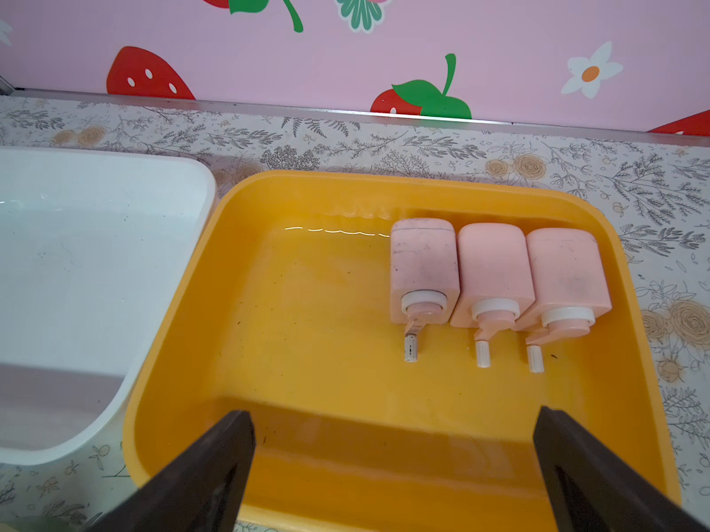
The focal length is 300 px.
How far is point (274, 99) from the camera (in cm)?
46.0
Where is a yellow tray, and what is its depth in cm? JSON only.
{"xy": [396, 446], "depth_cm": 25.0}
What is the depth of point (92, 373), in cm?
28.4
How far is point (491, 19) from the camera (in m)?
0.337
